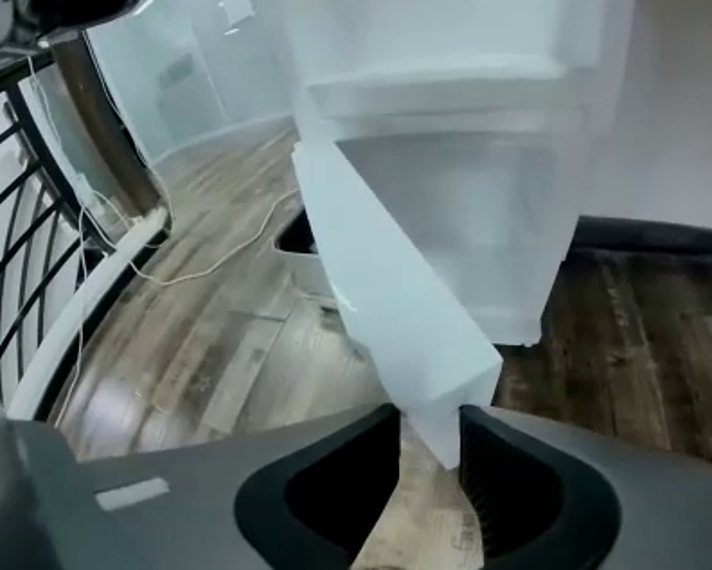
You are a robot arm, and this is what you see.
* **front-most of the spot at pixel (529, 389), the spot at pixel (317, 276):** the spot at pixel (529, 389)
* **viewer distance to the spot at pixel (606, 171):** 0.350 m
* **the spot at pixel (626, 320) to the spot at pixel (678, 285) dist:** 0.201 m
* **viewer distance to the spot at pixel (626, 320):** 0.365 m
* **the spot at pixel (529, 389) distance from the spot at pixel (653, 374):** 0.245 m
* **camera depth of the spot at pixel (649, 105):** 0.227 m
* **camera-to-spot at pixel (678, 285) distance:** 0.340 m
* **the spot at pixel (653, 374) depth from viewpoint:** 0.288 m
